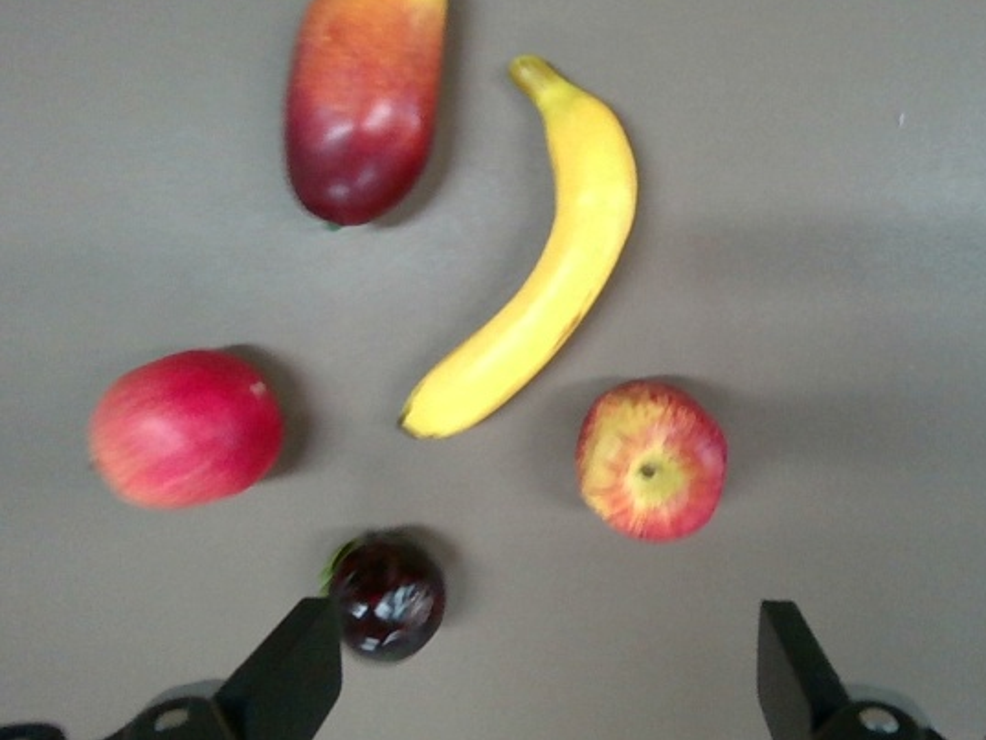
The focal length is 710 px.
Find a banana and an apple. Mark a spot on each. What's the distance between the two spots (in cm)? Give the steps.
Banana: pixel (507, 351), depth: about 33.0 cm
Apple: pixel (650, 448), depth: about 31.2 cm
Gap in the image plane: about 7.8 cm
Depth gap = 33.0 - 31.2 = 1.8 cm
Straight-line distance = sqrt(gap in the image plane^2 + depth gap^2) = sqrt(7.8^2 + 1.8^2) = 8.0 cm
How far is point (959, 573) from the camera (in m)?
0.383
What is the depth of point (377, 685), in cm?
40.2
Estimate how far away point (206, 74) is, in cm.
34.5
